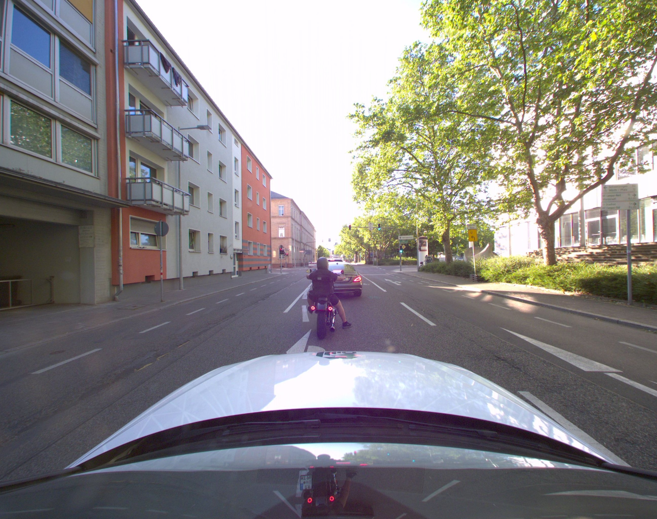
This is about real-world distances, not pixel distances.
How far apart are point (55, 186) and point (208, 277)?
406 inches

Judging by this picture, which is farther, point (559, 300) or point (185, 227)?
point (185, 227)

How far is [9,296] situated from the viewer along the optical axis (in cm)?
859

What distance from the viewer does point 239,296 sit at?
11.0 metres

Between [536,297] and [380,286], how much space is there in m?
6.77

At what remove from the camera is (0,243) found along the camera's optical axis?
9124 millimetres

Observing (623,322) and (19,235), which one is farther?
(19,235)

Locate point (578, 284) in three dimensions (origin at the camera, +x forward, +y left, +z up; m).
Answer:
(8.96, -8.95, -0.95)

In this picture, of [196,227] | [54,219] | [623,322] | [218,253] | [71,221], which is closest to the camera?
[623,322]

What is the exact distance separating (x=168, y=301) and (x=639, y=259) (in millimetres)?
22635

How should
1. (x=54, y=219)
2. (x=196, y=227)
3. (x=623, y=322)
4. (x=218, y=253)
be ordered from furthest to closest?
1. (x=218, y=253)
2. (x=196, y=227)
3. (x=54, y=219)
4. (x=623, y=322)

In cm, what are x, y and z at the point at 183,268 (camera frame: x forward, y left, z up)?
(1362, 829, -58)

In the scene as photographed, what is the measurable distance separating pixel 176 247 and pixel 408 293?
1204cm

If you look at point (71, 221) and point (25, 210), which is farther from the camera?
point (71, 221)

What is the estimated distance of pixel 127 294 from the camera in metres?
10.1

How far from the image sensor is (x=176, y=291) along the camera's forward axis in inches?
501

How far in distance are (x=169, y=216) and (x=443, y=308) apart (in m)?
13.3

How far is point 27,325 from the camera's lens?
20.4 ft

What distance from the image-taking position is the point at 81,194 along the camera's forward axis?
7.56 meters

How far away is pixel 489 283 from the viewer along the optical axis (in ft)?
44.0

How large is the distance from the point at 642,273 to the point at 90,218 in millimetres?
18568

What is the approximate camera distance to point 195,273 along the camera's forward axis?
592 inches

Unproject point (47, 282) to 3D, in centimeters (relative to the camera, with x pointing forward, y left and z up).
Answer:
(908, 1054, -89)
